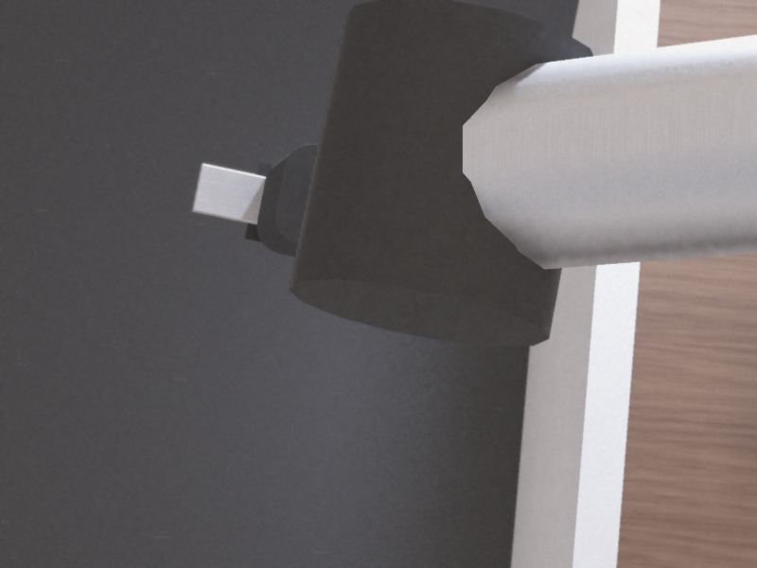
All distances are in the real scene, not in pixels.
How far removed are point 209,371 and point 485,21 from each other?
156.2cm

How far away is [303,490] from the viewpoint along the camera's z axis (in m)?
2.287

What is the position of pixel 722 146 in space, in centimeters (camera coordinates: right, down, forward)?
(10.4, -4.2, 71.1)

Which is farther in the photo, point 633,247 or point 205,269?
point 205,269

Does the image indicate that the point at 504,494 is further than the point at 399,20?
Yes

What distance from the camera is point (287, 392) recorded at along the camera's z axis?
7.565ft

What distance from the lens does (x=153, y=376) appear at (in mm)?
2312

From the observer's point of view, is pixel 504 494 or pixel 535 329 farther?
pixel 504 494

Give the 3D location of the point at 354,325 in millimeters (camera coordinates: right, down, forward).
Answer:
(-24, 41, 2317)

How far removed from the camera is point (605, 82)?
74.4cm

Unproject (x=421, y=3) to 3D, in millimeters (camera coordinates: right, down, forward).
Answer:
(14, -93, 778)

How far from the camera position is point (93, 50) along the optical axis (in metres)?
2.378

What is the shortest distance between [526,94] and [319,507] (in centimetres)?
155.3

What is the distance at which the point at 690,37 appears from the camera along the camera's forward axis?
1404mm

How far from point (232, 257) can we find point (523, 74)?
1.574m

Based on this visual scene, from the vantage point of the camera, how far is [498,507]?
2279 millimetres

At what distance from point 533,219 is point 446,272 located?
0.033 meters

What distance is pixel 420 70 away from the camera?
0.772 metres

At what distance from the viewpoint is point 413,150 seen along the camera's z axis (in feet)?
2.510

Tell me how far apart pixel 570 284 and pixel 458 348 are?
0.885m

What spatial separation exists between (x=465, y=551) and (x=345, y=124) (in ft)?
4.994
